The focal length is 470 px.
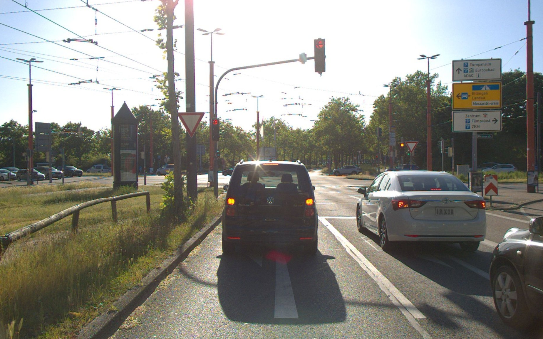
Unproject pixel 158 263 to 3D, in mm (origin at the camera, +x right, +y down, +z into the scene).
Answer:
(-1616, 1288, 6830)

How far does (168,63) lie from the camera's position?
40.1ft

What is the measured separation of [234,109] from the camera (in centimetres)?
3297

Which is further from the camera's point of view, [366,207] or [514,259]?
[366,207]

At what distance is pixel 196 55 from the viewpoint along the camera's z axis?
14.4 meters

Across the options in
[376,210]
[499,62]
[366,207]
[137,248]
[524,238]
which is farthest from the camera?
[499,62]

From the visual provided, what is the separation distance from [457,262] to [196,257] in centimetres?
432

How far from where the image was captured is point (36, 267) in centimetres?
491

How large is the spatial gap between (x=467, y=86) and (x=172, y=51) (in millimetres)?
15553

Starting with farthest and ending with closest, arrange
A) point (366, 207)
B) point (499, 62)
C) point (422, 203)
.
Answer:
point (499, 62), point (366, 207), point (422, 203)

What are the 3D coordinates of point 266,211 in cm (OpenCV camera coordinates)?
(-9, 68, 804)

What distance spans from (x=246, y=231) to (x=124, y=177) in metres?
23.5

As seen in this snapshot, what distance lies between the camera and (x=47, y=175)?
63508mm

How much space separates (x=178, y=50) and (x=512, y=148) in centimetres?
6969

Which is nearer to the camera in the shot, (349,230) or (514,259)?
(514,259)

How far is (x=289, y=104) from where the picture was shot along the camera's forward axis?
3053 centimetres

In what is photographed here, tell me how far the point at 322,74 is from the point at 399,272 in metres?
11.1

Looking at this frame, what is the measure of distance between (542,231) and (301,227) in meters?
4.34

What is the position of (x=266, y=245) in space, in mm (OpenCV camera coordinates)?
(-90, 1405, 9196)

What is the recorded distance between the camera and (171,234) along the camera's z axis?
901 cm

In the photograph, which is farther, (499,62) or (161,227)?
(499,62)

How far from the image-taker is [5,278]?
469 cm

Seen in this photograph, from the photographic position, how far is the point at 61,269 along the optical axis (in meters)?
5.38
